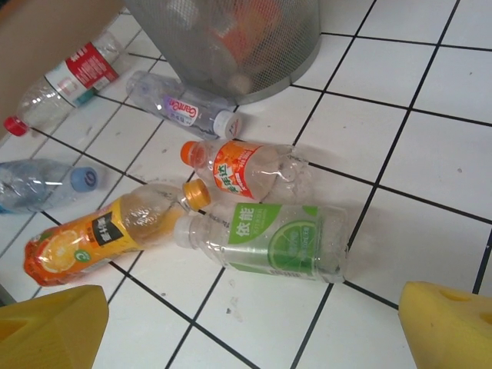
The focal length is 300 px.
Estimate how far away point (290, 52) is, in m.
0.362
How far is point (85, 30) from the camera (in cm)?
66.1
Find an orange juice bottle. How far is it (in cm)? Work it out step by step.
Position in the image: (139, 221)
Edges: (26, 272), (206, 190)
Apparent size = sqrt((206 - 26)^2 + (272 - 190)^2) = 198 px
Real size: about 20.5 cm
Depth = focal length * real size / apparent size = 300 * 20.5 / 198 = 31.1 cm
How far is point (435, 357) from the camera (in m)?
0.077
